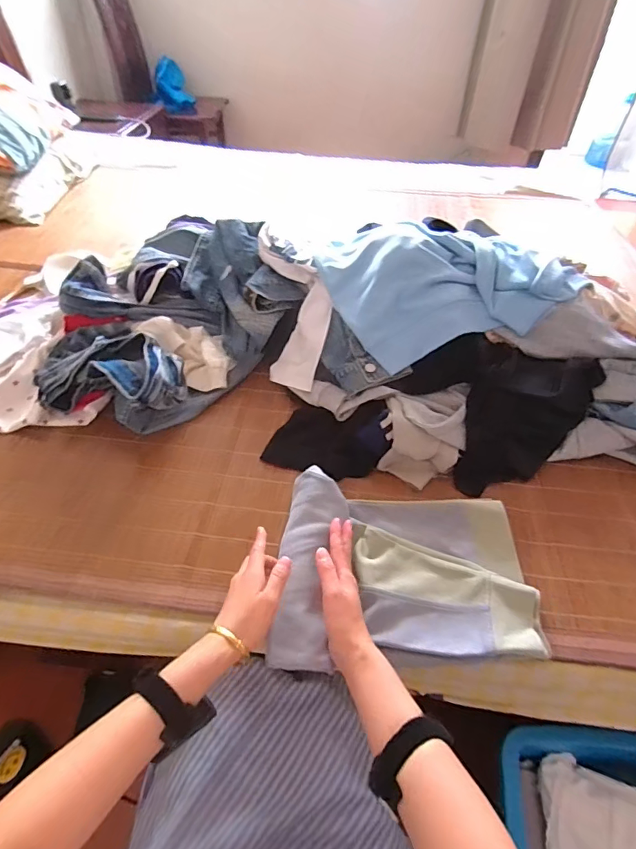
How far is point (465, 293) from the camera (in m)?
0.751
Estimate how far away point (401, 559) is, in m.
0.527
